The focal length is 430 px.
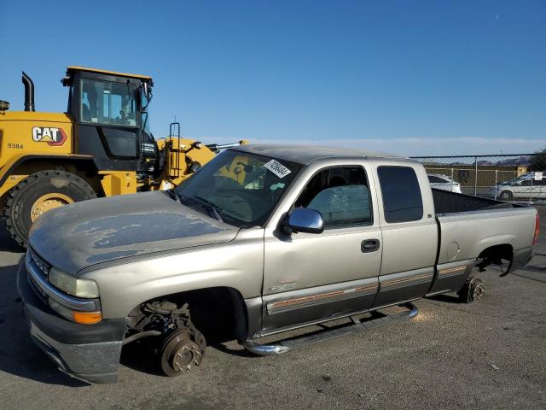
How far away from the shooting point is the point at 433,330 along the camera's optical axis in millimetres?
4297

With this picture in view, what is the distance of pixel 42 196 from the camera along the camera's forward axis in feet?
22.0

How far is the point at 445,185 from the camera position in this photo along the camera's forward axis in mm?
15977

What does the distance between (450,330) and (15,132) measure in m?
7.04

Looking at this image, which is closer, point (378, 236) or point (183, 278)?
point (183, 278)

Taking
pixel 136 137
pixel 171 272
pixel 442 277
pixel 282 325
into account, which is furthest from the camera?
pixel 136 137

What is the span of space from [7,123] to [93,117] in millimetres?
1339

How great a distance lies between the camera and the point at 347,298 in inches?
145

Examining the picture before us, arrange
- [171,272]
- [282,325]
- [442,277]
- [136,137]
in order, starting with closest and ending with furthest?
[171,272] → [282,325] → [442,277] → [136,137]

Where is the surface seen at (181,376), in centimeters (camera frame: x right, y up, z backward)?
(-68, -127, -316)

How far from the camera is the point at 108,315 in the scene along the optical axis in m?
2.64

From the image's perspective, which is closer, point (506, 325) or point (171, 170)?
point (506, 325)

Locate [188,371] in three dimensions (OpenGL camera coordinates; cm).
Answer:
(-64, -125, -319)

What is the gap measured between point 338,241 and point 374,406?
1.24m

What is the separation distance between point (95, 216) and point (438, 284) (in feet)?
10.9

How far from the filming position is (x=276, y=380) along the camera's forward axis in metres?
3.21

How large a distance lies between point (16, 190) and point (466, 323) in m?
6.51

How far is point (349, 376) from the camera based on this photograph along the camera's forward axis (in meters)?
3.35

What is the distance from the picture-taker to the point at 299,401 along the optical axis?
116 inches

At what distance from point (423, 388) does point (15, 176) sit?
672cm

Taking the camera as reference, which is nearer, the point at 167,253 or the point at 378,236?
the point at 167,253

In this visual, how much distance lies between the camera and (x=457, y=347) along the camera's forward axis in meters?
3.96

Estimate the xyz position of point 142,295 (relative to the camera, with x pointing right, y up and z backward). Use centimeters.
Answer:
(-82, -57, -269)
